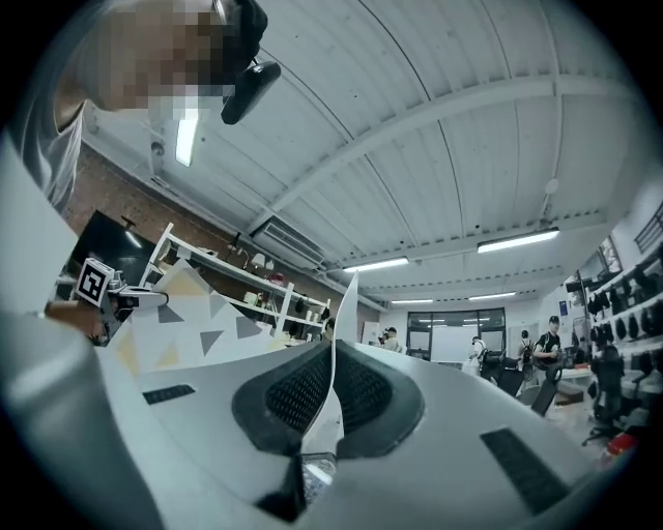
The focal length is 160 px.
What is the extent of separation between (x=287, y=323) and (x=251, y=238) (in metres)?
1.80

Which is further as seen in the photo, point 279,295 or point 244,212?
point 279,295

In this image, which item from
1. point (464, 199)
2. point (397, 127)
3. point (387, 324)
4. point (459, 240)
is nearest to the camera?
point (397, 127)

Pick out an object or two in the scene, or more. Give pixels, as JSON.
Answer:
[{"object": "sheet", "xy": [183, 322]}]

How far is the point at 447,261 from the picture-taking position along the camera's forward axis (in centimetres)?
261.1

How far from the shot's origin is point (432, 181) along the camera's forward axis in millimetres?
1377

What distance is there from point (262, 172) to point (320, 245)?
1457 millimetres

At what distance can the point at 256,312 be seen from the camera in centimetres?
262.8

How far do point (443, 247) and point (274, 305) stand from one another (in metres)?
3.03

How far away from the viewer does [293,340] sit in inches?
99.98

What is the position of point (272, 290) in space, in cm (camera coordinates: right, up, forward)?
(-109.1, -47.8, 277.3)

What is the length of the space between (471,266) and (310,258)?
325.6 cm

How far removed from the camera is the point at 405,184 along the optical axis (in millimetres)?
1509

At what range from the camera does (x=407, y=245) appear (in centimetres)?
249.7

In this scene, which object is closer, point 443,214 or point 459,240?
point 443,214

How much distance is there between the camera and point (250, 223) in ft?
9.01

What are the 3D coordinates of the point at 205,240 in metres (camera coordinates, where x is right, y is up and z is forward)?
(-2.143, 0.405, 2.224)

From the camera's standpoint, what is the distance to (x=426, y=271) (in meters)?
3.14
